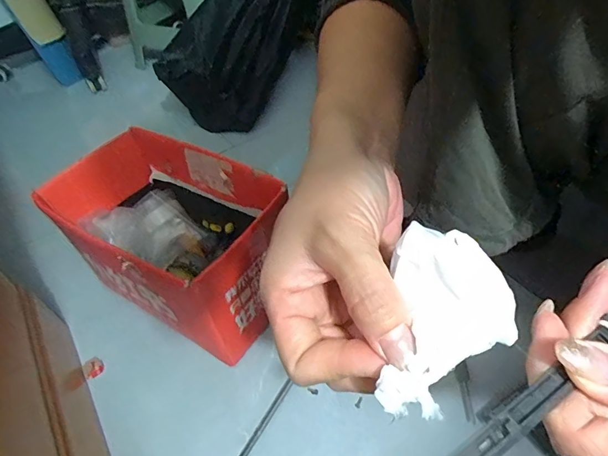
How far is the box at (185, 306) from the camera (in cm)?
49.5
